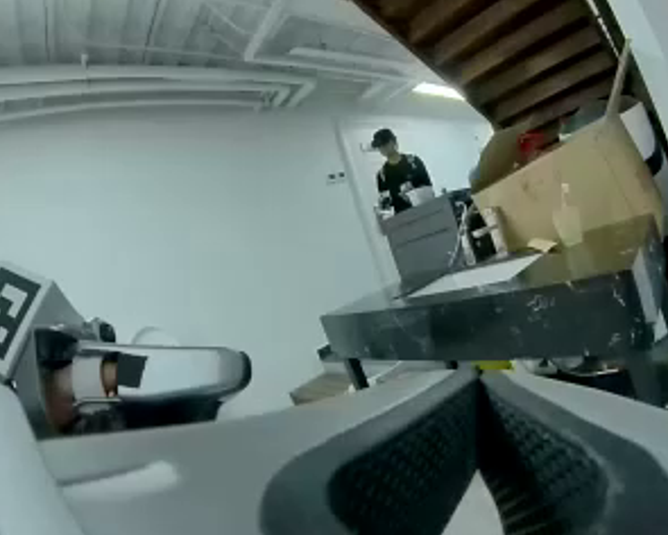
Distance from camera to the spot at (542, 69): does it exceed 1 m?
yes
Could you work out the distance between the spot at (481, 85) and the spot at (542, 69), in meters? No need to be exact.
~0.6 m
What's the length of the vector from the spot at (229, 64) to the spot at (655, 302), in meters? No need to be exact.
Around 3.2 m.
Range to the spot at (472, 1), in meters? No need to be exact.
I'd say 1.7 m.
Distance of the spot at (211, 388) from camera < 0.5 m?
yes
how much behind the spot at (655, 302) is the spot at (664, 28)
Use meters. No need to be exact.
Roughly 0.4 m farther from the camera.
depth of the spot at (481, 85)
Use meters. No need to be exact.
About 2.4 m from the camera.
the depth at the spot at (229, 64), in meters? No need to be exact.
2.7 m from the camera.
